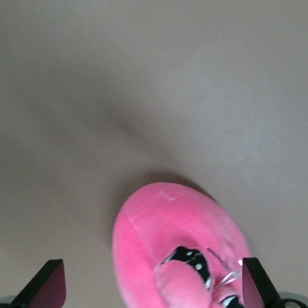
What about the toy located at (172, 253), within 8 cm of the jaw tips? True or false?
False.

